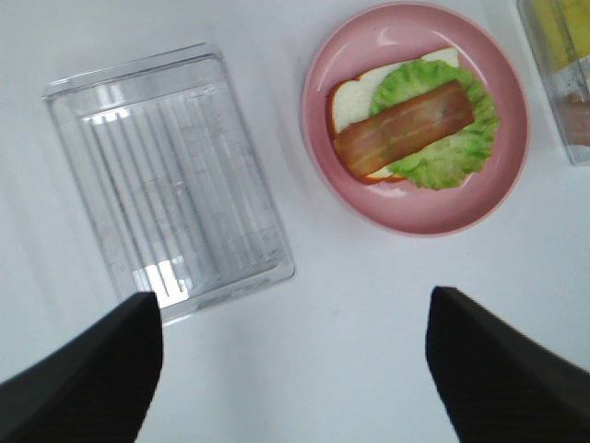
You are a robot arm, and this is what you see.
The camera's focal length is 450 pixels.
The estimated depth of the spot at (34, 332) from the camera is thirty-six centimetres.
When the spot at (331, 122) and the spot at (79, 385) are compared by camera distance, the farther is the spot at (331, 122).
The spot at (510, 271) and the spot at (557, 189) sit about ten centimetres from each other.
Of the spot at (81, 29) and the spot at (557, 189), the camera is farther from the spot at (557, 189).
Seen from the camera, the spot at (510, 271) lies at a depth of forty-four centimetres.
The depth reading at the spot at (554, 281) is forty-four centimetres.
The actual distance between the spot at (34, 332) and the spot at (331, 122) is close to thirty centimetres.
